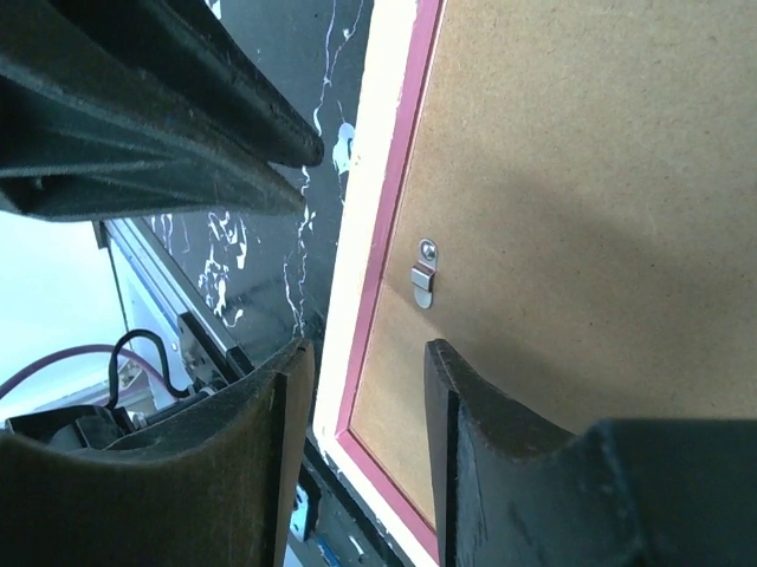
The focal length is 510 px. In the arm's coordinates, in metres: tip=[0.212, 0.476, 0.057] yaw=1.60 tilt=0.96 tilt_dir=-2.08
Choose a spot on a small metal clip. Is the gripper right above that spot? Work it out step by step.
Small metal clip: pixel (424, 271)
Where the gripper would land: (428, 322)
Error right in the image ≈ -0.003 m
Error up in the image ≈ 0.017 m
Image right, in the arm's axes = (cos(yaw), sin(yaw)) = (cos(1.60), sin(1.60)) = (-0.029, 1.000)
Image up, in the arm's axes = (-sin(yaw), cos(yaw)) = (-1.000, -0.029)
Move = error right · image right + error up · image up = -0.003 · (-0.029, 1.000) + 0.017 · (-1.000, -0.029) = (-0.017, -0.003) m
Target = tip + move = (0.212, 0.476) + (-0.017, -0.003) = (0.195, 0.473) m
Distance to move = √((-0.017)² + (-0.003)²) = 0.017 m
Lined up (within 0.02 m)? 0.017 < 0.02, so yes
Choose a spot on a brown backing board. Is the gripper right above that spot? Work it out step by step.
Brown backing board: pixel (647, 191)
Where the gripper would land: (428, 322)
Error right in the image ≈ 0.059 m
Error up in the image ≈ 0.053 m
Image right, in the arm's axes = (cos(yaw), sin(yaw)) = (cos(1.60), sin(1.60)) = (-0.029, 1.000)
Image up, in the arm's axes = (-sin(yaw), cos(yaw)) = (-1.000, -0.029)
Move = error right · image right + error up · image up = 0.059 · (-0.029, 1.000) + 0.053 · (-1.000, -0.029) = (-0.055, 0.057) m
Target = tip + move = (0.212, 0.476) + (-0.055, 0.057) = (0.157, 0.533) m
Distance to move = √((-0.055)² + 0.057²) = 0.079 m
Lined up (within 0.02 m)? 0.079 ≥ 0.02, so no
